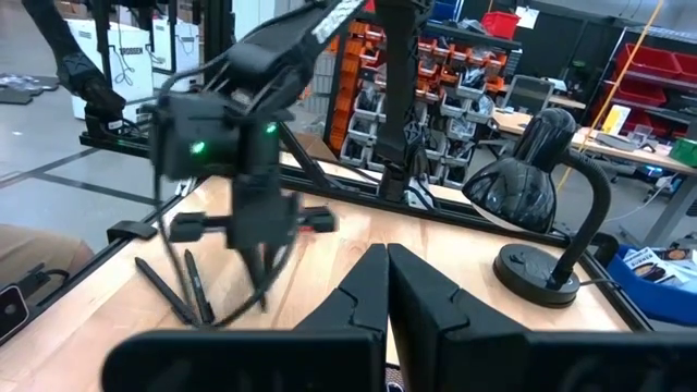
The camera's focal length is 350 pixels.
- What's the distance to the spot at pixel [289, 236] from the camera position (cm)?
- Approx. 36.6 cm.
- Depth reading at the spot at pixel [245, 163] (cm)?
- Approx. 33.9 cm.
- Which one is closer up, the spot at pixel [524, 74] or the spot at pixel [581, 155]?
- The spot at pixel [581, 155].
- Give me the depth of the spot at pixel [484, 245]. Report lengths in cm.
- Approx. 63.8 cm.
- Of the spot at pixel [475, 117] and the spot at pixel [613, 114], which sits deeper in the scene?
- The spot at pixel [613, 114].
